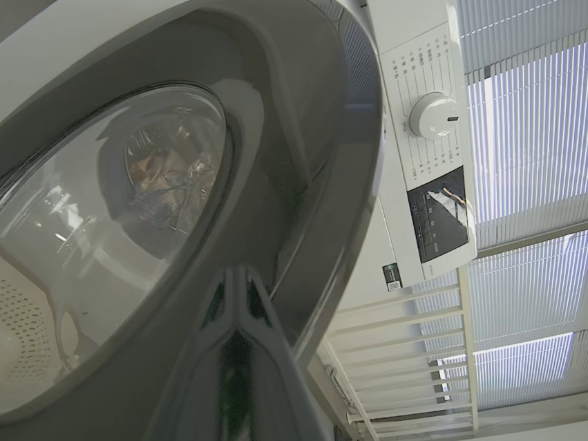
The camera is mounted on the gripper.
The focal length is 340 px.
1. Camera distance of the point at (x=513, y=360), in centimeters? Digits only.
185.0
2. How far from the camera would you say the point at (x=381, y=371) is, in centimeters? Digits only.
181.8
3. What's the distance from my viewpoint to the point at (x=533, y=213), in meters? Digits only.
1.488
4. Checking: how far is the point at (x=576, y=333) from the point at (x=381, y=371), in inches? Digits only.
36.8
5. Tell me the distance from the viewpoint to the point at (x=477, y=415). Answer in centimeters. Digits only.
189.7
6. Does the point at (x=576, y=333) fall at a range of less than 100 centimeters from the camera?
no
